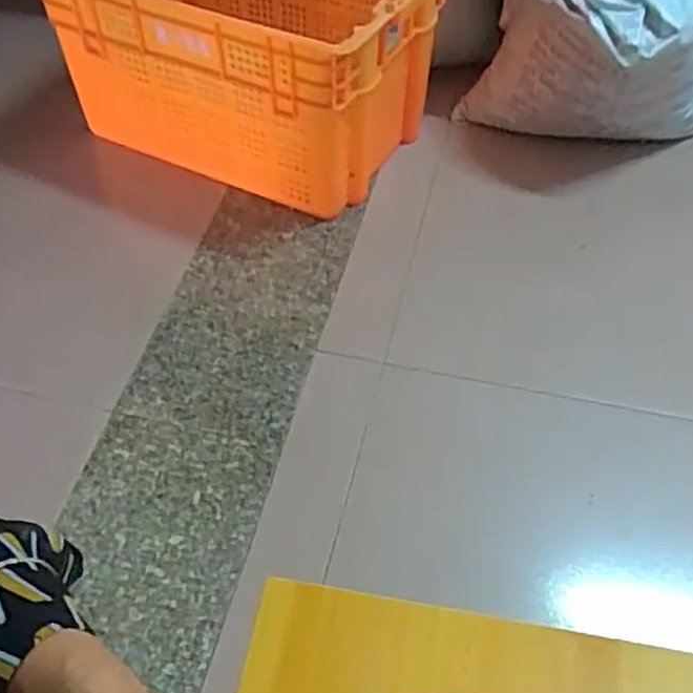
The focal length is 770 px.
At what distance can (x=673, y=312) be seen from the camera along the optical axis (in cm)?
133.9

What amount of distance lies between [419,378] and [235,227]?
42.8 centimetres

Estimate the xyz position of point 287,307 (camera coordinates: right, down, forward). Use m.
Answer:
(-0.095, -0.059, 1.224)

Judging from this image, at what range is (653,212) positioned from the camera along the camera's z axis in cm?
148.4

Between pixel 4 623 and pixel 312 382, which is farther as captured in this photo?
pixel 312 382

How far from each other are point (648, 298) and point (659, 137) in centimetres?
32.7

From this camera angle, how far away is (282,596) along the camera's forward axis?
14.89 inches

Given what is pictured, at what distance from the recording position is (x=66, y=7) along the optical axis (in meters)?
1.323

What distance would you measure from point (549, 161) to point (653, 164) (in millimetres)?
198

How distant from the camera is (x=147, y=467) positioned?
1025 mm

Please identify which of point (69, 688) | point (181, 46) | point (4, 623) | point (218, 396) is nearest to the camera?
point (69, 688)

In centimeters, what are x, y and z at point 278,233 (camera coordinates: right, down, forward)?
(-11.8, -19.0, 134.4)

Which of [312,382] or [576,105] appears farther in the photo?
[576,105]

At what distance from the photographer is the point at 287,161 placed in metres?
1.307

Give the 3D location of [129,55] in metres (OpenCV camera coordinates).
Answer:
(-0.362, -0.480, 1.321)

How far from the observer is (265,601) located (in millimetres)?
379

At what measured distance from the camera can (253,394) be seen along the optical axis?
3.638ft

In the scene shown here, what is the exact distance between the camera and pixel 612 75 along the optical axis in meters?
1.308

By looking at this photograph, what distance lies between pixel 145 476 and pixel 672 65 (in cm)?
104.6

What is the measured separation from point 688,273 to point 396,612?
1162 millimetres

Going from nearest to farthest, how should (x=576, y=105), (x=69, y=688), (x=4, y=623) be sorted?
(x=69, y=688)
(x=4, y=623)
(x=576, y=105)

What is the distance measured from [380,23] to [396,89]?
10.83 inches

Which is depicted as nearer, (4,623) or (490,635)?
(4,623)
